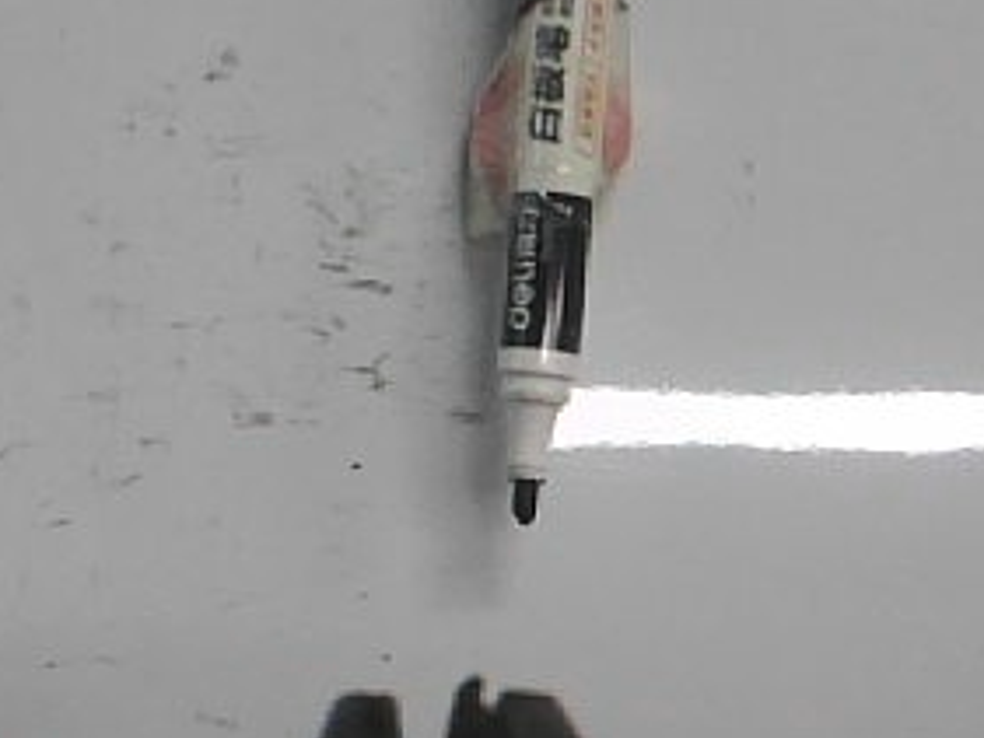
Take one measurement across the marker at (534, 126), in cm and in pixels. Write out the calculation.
Real size: about 2.8 cm
Edge pixels: (479, 116), (627, 144)
Size in pixels = sqrt((627 - 479)^2 + (144 - 116)^2) = 151 px
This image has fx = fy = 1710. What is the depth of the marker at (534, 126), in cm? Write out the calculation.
Distance = focal length * real size / size in pixels = 1710 * 2.8 / 151 = 31.7 cm
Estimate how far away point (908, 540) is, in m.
0.324
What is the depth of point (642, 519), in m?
0.323
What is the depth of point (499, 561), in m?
0.322
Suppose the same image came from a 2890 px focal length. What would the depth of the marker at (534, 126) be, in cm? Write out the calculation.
Distance = focal length * real size / size in pixels = 2890 * 2.8 / 151 = 53.6 cm
